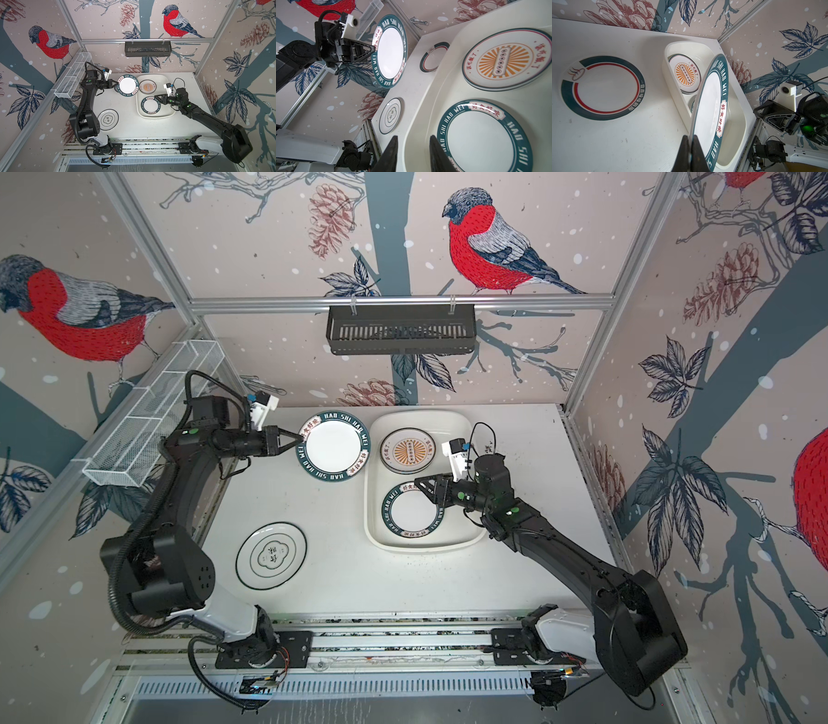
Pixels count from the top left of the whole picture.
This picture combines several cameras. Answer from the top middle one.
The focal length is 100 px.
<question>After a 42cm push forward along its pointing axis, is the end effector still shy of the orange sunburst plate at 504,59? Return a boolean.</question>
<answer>False</answer>
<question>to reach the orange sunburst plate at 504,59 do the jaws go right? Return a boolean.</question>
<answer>True</answer>
